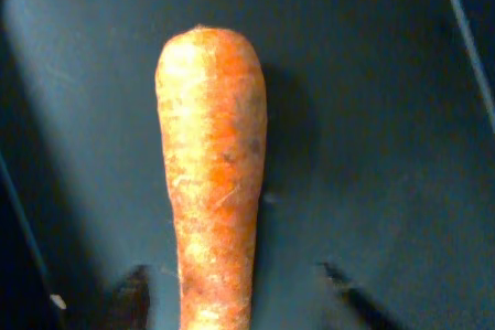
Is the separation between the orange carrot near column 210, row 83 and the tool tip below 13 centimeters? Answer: Yes
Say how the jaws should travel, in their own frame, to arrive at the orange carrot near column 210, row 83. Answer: 0.6 centimeters left, 4.8 centimeters up, 2.4 centimeters forward
